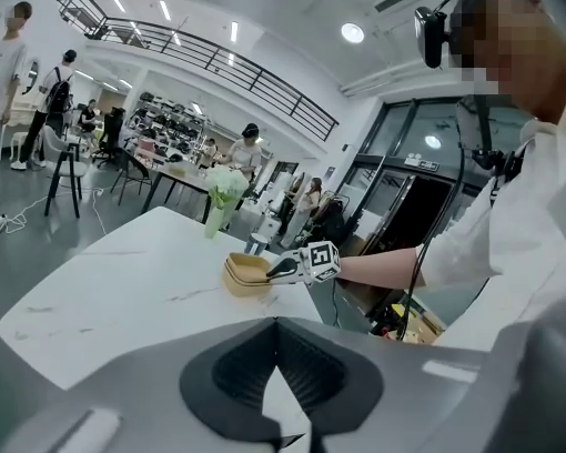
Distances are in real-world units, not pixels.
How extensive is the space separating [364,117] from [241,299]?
4.694 metres

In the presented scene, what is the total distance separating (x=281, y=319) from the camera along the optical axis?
0.102 m

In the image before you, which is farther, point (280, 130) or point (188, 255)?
point (280, 130)

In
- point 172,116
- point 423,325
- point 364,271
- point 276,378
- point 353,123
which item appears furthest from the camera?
point 353,123

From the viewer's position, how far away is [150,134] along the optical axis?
310.4 cm

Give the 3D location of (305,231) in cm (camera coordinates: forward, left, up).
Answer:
(356.3, -48.7, -10.5)

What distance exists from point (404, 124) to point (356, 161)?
1.331 meters

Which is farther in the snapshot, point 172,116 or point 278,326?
point 172,116

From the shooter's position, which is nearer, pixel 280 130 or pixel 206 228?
pixel 206 228

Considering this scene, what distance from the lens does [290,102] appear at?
3748mm

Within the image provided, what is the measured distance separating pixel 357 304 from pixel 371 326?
490 millimetres

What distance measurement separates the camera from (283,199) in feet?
12.080

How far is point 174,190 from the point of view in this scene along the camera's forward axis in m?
2.869

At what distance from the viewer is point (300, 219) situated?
3413mm

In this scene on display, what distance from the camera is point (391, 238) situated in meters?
2.552

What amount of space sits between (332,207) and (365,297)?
1.794 meters

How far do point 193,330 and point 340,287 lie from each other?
3.026m

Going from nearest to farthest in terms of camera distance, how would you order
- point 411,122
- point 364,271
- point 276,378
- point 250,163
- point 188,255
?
1. point 276,378
2. point 364,271
3. point 188,255
4. point 250,163
5. point 411,122

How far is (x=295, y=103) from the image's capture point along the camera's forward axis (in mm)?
3775

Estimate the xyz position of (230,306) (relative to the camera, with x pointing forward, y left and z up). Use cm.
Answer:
(37.5, 13.0, -19.8)

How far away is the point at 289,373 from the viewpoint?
0.272ft

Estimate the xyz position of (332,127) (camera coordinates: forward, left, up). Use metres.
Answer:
(4.252, -1.382, 2.780)

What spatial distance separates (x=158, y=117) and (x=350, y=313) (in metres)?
5.565
